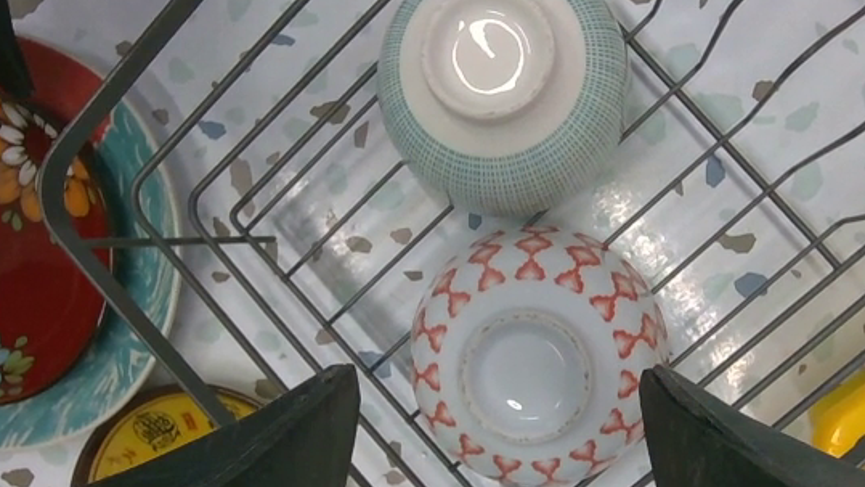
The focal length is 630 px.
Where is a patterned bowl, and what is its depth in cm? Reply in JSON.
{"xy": [538, 333], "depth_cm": 23.3}
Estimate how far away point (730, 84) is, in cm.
29.3
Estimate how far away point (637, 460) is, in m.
0.312
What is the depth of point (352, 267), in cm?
32.3
